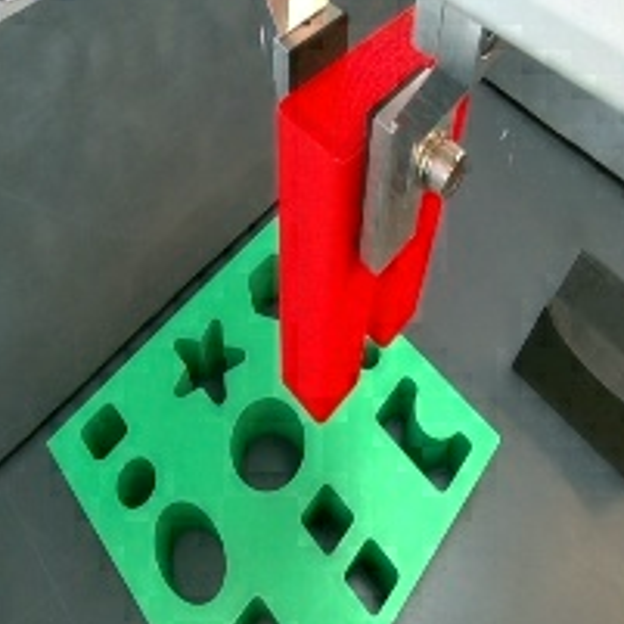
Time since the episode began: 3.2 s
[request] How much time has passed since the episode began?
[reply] 3.2 seconds
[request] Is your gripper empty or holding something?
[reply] Holding something
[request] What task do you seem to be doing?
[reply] Fitting a red block into a matching hole in a green board.
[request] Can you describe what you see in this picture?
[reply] A gripper with metal fingers holds a red block above a green board with variously shaped holes, on a dark grey surface with a black object off to the right.
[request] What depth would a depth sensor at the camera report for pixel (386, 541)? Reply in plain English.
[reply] Seen from the camera, pixel (386, 541) lies at a depth of 31.8 cm.
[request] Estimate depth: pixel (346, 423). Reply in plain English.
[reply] Along the camera's viewing axis, pixel (346, 423) is 35.2 cm out.
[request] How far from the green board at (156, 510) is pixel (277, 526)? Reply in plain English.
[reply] The Euclidean distance from pixel (277, 526) to the green board at (156, 510) measures 8.1 cm.
